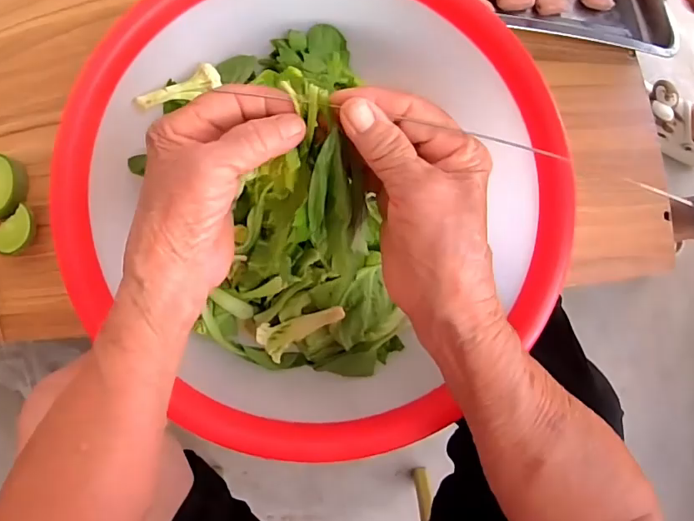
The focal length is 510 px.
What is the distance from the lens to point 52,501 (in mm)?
214

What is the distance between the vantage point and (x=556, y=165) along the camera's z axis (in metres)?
0.352

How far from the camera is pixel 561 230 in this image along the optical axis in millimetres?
352

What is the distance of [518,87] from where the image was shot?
13.88 inches

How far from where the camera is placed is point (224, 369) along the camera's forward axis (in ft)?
1.354

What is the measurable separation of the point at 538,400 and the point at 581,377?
9.9 centimetres

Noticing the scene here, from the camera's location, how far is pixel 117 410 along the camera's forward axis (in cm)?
23.4

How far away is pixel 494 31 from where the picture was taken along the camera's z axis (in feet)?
1.131

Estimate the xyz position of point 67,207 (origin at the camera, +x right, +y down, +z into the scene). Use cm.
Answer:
(-19.1, -3.8, 31.5)

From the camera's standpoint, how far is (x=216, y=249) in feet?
0.855

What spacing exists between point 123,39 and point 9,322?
0.300 m

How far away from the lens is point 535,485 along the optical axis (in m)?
0.255

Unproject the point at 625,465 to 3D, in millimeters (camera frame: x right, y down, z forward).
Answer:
(174, 114, 255)

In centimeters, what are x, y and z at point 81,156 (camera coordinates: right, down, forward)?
(-18.4, -7.6, 32.1)
